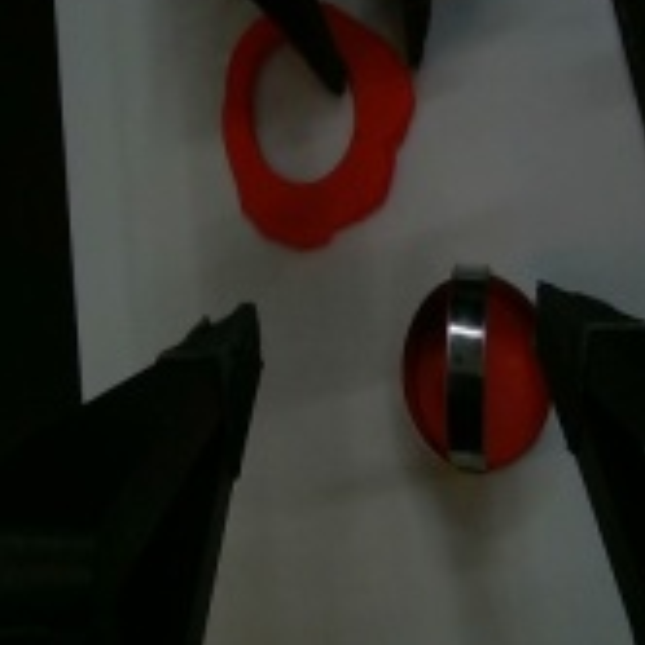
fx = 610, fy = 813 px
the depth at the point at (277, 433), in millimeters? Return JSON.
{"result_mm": 273}
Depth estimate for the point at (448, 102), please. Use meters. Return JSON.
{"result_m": 0.260}
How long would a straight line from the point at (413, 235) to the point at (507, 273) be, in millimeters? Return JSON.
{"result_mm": 41}
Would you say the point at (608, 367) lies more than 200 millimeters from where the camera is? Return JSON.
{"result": false}
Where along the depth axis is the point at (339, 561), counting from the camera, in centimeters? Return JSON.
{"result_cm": 26.1}
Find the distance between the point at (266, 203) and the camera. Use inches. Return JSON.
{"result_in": 11.0}
